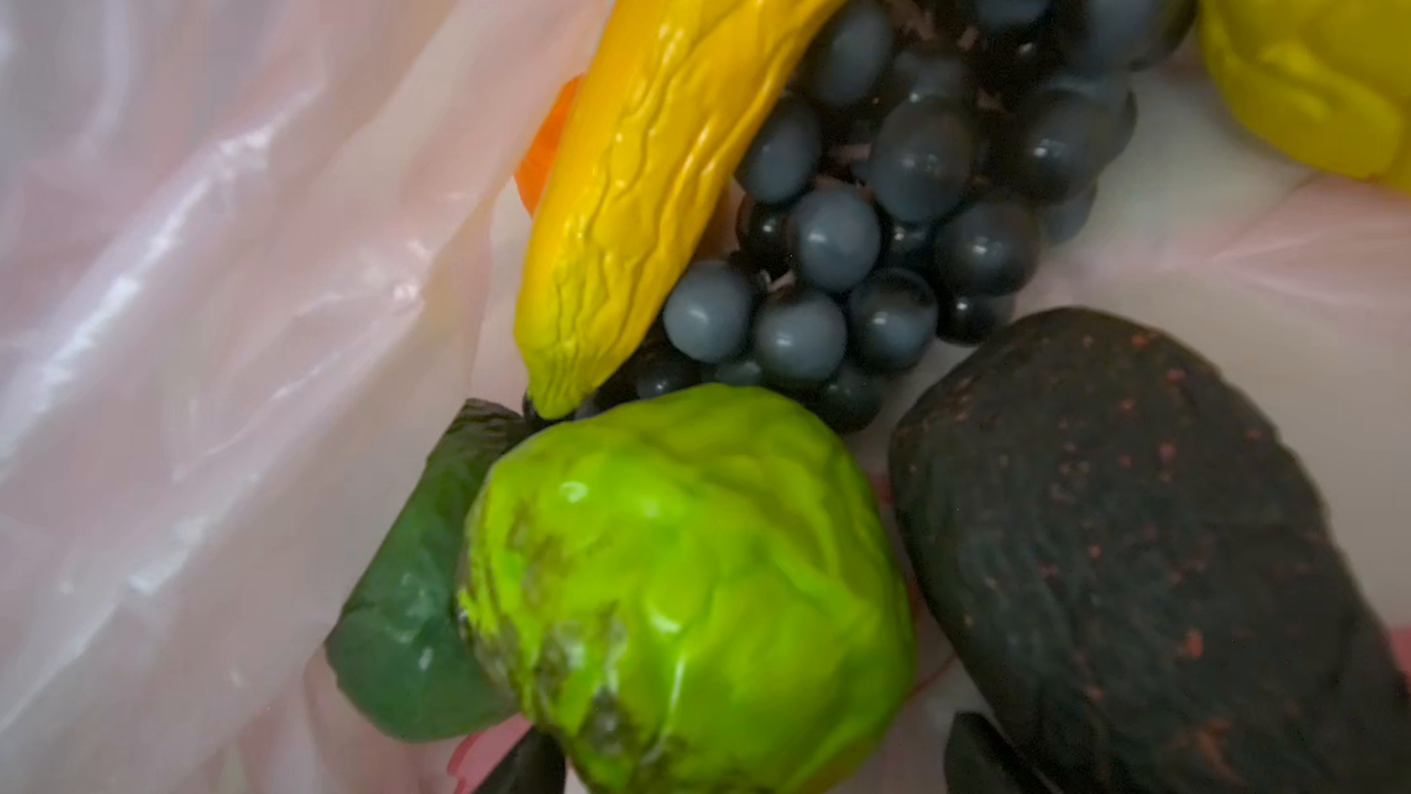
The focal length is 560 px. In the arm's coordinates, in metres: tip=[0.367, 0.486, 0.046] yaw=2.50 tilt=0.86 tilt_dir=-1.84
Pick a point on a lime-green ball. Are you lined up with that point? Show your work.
Lime-green ball: pixel (687, 619)
Where the gripper would land if it went straight down: (762, 739)
Gap right in the picture ≈ 0.002 m
Gap up in the picture ≈ 0.018 m
Picture right, in the arm's axes = (cos(yaw), sin(yaw)) = (cos(2.50), sin(2.50)) = (-0.801, 0.598)
Picture up, in the arm's axes = (-sin(yaw), cos(yaw)) = (-0.598, -0.801)
Move = gap right × picture right + gap up × picture up = 0.002 × (-0.801, 0.598) + 0.018 × (-0.598, -0.801) = (-0.012, -0.013) m
Goal = tip + move = (0.367, 0.486) + (-0.012, -0.013) = (0.355, 0.473) m
Length of the move = √((-0.012)² + (-0.013)²) = 0.018 m
Lined up (within 0.02 m)? 0.018 < 0.02, so yes
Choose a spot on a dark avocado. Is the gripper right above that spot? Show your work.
Dark avocado: pixel (1146, 602)
Where the gripper would land if it went straight down: (762, 739)
Gap right in the picture ≈ 0.056 m
Gap up in the picture ≈ 0.020 m
Picture right, in the arm's axes = (cos(yaw), sin(yaw)) = (cos(2.50), sin(2.50)) = (-0.801, 0.598)
Picture up, in the arm's axes = (-sin(yaw), cos(yaw)) = (-0.598, -0.801)
Move = gap right × picture right + gap up × picture up = 0.056 × (-0.801, 0.598) + 0.020 × (-0.598, -0.801) = (-0.057, 0.017) m
Goal = tip + move = (0.367, 0.486) + (-0.057, 0.017) = (0.310, 0.503) m
Length of the move = √((-0.057)² + 0.017²) = 0.059 m
Lined up (within 0.02 m)? 0.059 ≥ 0.02, so no
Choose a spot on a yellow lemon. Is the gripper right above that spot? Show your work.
Yellow lemon: pixel (1387, 7)
Where the gripper would land if it went straight down: (762, 739)
Gap right in the picture ≈ 0.096 m
Gap up in the picture ≈ 0.093 m
Picture right, in the arm's axes = (cos(yaw), sin(yaw)) = (cos(2.50), sin(2.50)) = (-0.801, 0.598)
Picture up, in the arm's axes = (-sin(yaw), cos(yaw)) = (-0.598, -0.801)
Move = gap right × picture right + gap up × picture up = 0.096 × (-0.801, 0.598) + 0.093 × (-0.598, -0.801) = (-0.133, -0.017) m
Goal = tip + move = (0.367, 0.486) + (-0.133, -0.017) = (0.234, 0.469) m
Length of the move = √((-0.133)² + (-0.017)²) = 0.134 m
Lined up (within 0.02 m)? 0.134 ≥ 0.02, so no
